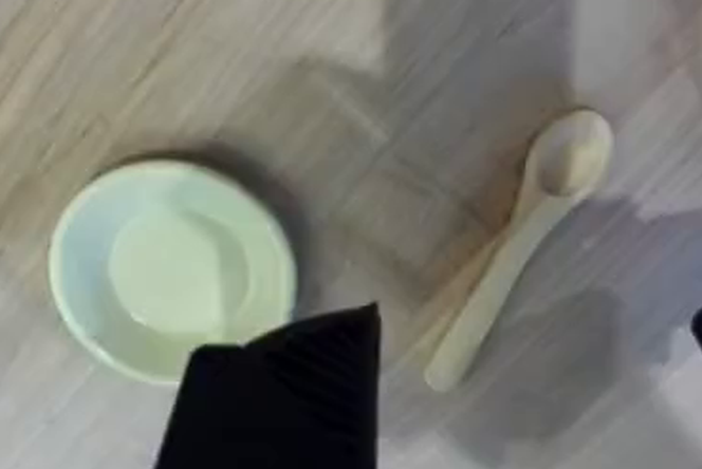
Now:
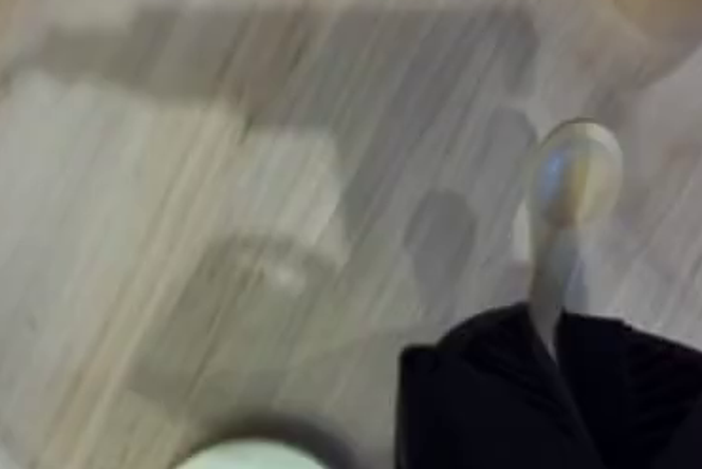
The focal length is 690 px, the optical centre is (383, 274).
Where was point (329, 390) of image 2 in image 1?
[292, 132]
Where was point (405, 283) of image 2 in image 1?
[408, 24]
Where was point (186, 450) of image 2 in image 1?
[117, 160]
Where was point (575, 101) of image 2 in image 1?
out of view
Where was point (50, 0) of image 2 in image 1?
out of view
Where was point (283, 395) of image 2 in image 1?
[238, 126]
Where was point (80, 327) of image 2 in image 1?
out of view
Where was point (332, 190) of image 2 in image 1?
out of view
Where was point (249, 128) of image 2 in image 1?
out of view
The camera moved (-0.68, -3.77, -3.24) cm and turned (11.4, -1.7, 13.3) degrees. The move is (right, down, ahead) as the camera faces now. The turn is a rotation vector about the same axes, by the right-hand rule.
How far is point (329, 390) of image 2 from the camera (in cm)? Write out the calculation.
Same point in image 1: (292, 132)
Lens distortion: small
Without the rotation = (292, 132) rotated by (-11.4, 1.7, -13.3) degrees = (300, 292)
Parallax in y = 292 - 390 = -98 px
Pixels from centre = 292 - 274 = 18 px
Depth = (focal length · move down - pixels from centre · move ahead) / parallax = (690 · (-3.77) - 18 · (-3.24)) / (-98) = (-2601.3 - (-58.32)) / (-98) = -2542.98 / (-98) = 25.9 cm
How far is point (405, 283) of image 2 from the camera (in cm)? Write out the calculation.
Same point in image 1: (408, 24)
Lens distortion: small
Without the rotation = (408, 24) rotated by (-11.4, 1.7, -13.3) degrees = (387, 168)
Parallax in y = 168 - 283 = -115 px
Pixels from centre = 168 - 274 = -106 px
Depth = (focal length · move down - pixels from centre · move ahead) / parallax = (690 · (-3.77) - (-106) · (-3.24)) / (-115) = (-2601.3 - 343.44) / (-115) = -2944.74 / (-115) = 25.6 cm
